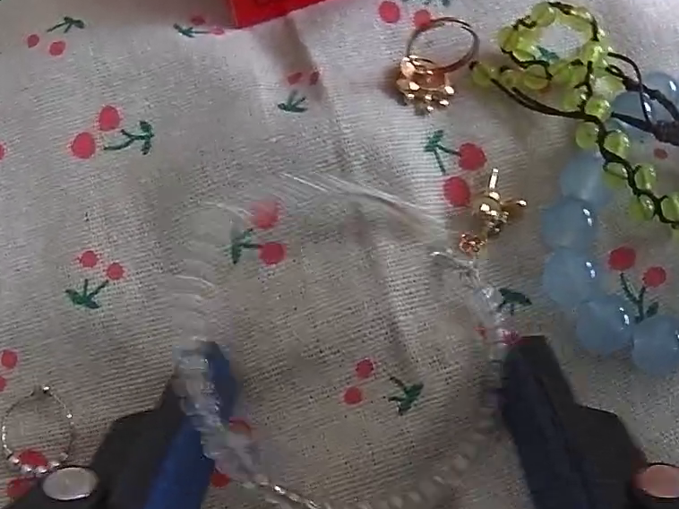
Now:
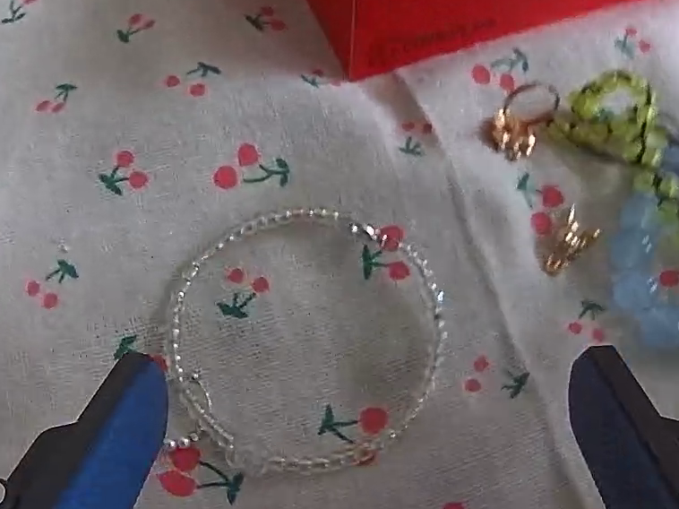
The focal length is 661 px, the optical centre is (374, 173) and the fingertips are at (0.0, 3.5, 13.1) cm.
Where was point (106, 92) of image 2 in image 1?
out of view
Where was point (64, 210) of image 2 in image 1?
out of view
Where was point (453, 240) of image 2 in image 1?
[340, 215]
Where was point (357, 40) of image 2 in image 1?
out of view
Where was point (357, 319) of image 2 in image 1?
[221, 313]
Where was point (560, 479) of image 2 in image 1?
out of view
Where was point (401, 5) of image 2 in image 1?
out of view
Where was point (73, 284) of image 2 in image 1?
out of view
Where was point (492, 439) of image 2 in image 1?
[371, 464]
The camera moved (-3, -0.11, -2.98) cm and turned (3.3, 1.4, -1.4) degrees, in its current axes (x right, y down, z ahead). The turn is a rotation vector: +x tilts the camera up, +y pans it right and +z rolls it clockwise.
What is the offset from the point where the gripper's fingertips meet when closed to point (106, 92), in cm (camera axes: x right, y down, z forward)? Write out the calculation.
Match in image 1: out of view, so can't triangulate
Estimated depth ≈ 17.2 cm
Right of the camera ≈ -7.5 cm
Down from the camera ≈ -2.2 cm
Offset = (right, down, depth) - fingertips = (-7.5, -2.2, 17.2) - (0.0, 3.5, 13.1) = (-7.5, -5.7, 4.1) cm
Is that point where the fingertips would close? no
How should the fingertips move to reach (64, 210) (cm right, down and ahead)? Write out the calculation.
Match in image 1: out of view, so can't triangulate
Estimated depth ≈ 15.5 cm
Right of the camera ≈ -7.9 cm
Down from the camera ≈ 0.9 cm
Offset = (right, down, depth) - fingertips = (-7.9, 0.9, 15.5) - (0.0, 3.5, 13.1) = (-7.9, -2.6, 2.4) cm
Is that point where the fingertips would close? no
